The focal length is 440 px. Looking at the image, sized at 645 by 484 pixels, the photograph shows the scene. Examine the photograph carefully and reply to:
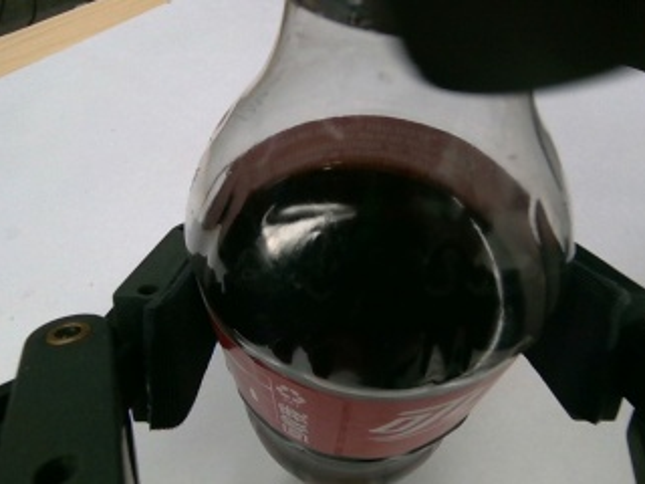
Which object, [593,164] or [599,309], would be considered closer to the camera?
[599,309]

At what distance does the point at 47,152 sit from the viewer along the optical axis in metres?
0.280

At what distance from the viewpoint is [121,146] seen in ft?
0.936

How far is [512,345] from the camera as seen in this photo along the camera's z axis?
0.223 feet

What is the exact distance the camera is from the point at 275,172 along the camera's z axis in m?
0.067

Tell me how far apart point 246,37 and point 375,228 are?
360mm

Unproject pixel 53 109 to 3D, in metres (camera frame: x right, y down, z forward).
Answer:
(-0.187, -0.092, 0.305)

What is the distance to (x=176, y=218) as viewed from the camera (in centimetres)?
25.2

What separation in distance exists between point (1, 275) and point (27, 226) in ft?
0.104

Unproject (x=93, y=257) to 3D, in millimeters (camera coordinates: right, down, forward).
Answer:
(-122, 8, 235)

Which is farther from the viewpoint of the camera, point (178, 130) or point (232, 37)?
point (232, 37)

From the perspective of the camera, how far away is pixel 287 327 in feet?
0.215

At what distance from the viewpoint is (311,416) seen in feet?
0.242

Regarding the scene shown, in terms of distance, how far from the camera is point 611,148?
0.297 meters

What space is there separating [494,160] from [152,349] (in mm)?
63

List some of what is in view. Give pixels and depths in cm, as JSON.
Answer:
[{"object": "cola bottle", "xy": [365, 303], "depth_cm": 6.4}]

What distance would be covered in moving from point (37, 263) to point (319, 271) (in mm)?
224

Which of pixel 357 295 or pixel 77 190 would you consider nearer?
pixel 357 295
